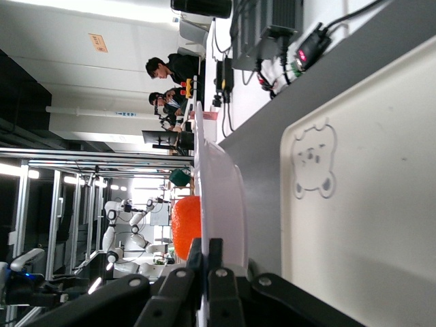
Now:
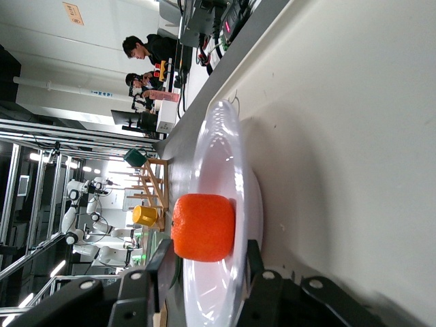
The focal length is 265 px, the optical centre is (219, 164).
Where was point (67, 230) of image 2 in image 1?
[108, 249]
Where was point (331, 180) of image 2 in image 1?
out of view
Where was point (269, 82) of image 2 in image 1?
[385, 116]
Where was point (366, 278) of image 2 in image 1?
out of view
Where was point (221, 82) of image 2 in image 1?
[294, 107]
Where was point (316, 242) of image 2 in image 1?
out of view
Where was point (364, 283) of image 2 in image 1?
out of view
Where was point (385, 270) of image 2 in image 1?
out of view
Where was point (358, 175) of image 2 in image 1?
out of view
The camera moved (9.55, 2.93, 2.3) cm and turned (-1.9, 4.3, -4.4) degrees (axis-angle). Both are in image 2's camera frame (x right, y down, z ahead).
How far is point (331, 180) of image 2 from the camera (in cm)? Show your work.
Match in image 1: out of view, so can't triangulate
Estimated depth ~ 13.5 cm
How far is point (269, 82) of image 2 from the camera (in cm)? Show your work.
Match in image 1: (385, 116)
Lens distortion: small
With the camera's turn undone = (385, 116) rotated by (1.9, -4.3, 4.4) degrees = (363, 121)
Parallax in x = 363 - 269 = 94 px
Pixels from centre = 363 - 219 = 144 px
Depth = (focal length * move right - pixels from centre * move ahead) / parallax = (265 * 9.55 - 144 * 2.3) / 94 = (2530.75 - 331.2) / 94 = 2199.55 / 94 = 23.4 cm
